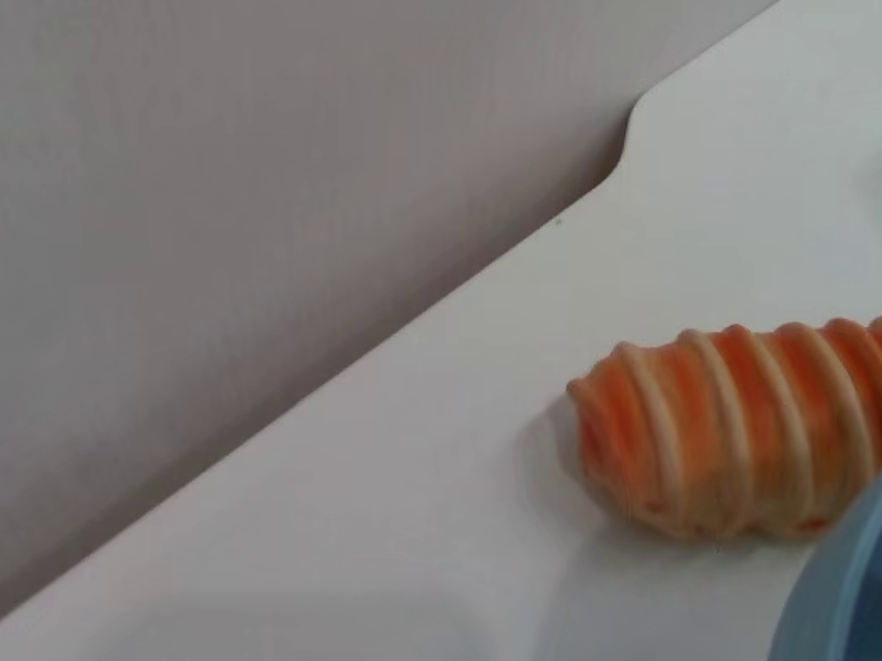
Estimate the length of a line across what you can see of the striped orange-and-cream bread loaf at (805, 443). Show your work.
True size ~ 6.3 cm
Edge pixels: (798, 325), (812, 537)
Apparent size = sqrt((812 - 798)**2 + (537 - 325)**2) = 212 px
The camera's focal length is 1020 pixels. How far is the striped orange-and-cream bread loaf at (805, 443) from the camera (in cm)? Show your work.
Distance from the camera = focal length * true size / apparent size = 1020 * 6.3 / 212 = 30.3 cm
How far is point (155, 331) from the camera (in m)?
0.30
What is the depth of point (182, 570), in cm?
29.3
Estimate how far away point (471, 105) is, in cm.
35.5
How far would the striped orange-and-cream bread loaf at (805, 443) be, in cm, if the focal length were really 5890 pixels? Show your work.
Distance from the camera = focal length * true size / apparent size = 5890 * 6.3 / 212 = 175.0 cm
